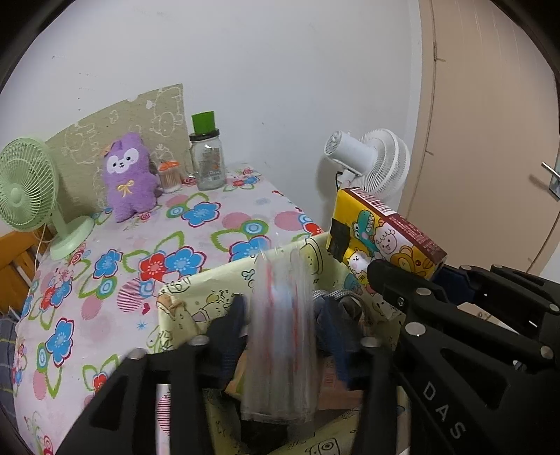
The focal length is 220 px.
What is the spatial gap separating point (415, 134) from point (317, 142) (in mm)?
610

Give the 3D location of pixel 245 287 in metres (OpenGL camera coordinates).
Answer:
(-0.031, -0.036, -0.178)

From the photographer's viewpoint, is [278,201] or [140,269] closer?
[140,269]

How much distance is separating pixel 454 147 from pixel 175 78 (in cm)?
109.7

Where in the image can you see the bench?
(217, 224)

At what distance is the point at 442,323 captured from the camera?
0.202 ft

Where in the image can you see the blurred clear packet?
(280,336)

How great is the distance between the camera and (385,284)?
9.8cm

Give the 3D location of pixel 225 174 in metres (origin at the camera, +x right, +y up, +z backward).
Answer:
(-0.137, 0.169, -0.487)

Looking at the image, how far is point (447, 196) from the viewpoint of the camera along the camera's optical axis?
2.632 feet

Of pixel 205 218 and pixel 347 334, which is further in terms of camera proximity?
pixel 205 218

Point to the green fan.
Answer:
(25, 186)

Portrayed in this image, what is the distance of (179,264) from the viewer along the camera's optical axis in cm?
30.4

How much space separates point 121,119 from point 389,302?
2.144 ft

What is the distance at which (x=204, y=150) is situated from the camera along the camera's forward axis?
0.426 m

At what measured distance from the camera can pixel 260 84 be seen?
1.633 feet

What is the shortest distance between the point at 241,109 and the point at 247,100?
3.2cm

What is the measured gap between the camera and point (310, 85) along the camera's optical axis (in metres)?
0.556

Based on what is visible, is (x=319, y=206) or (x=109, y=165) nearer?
(x=109, y=165)

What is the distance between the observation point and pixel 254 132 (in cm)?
58.7

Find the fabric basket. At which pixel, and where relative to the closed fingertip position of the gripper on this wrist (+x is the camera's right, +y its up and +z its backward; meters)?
(182, 305), offset (-0.081, -0.015, -0.028)

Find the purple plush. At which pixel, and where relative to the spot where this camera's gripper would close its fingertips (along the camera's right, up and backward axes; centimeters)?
[128,177], offset (-35.1, 18.8, -25.2)
